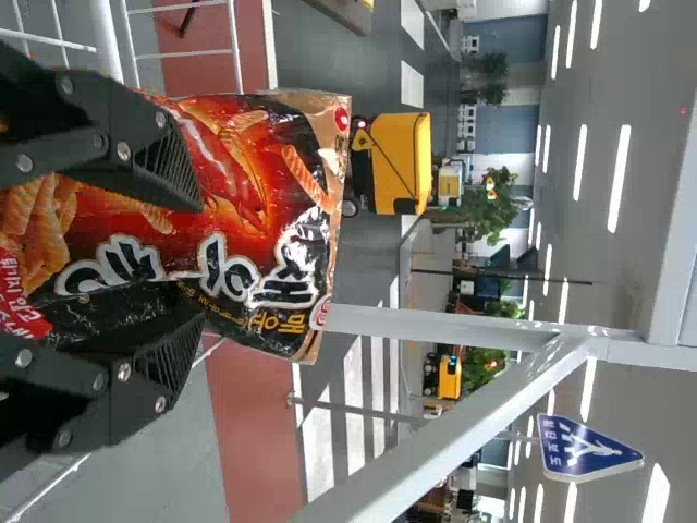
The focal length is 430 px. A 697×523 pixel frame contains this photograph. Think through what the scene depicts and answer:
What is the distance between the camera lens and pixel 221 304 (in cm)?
21.4

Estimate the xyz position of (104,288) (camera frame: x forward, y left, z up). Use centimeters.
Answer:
(19.6, 11.5, -1.4)

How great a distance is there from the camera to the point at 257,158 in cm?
22.0

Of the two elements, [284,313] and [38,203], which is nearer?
[38,203]

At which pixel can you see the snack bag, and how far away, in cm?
(234,163), 21.8 cm

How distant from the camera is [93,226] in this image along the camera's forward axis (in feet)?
0.63

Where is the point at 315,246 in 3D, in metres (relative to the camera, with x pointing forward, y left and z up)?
(0.225, 0.020, 0.006)

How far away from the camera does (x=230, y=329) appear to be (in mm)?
222

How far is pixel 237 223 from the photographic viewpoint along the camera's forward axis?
21.2 centimetres

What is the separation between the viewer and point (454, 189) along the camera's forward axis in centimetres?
686.8

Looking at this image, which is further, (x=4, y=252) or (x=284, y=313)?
(x=284, y=313)

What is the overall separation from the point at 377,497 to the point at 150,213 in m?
0.15

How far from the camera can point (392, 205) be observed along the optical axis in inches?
129.86

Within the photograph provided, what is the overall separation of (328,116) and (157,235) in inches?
4.17

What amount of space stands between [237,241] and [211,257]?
0.58 inches

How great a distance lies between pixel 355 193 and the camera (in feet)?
11.10

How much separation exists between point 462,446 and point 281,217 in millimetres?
134
